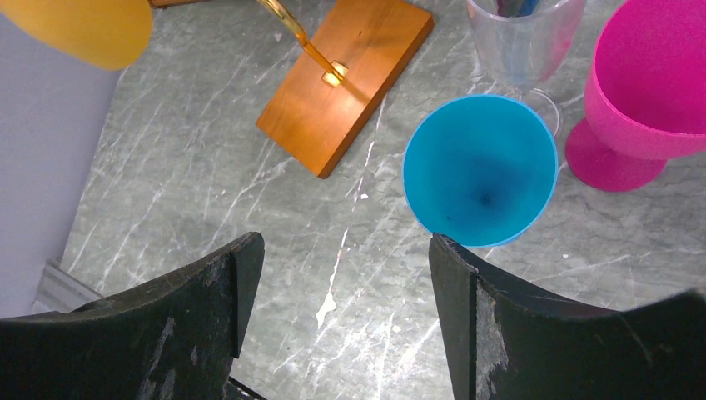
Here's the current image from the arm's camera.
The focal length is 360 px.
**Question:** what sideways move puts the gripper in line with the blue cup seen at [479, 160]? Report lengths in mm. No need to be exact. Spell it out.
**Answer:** right ninety-one millimetres

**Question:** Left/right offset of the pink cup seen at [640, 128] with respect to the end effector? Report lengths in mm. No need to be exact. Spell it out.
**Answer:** right one hundred thirty-seven millimetres

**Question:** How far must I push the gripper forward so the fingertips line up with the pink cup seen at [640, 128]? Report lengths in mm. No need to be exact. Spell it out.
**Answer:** fifty-two millimetres

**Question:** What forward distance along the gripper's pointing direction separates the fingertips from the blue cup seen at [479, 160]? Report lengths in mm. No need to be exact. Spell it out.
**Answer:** one hundred six millimetres

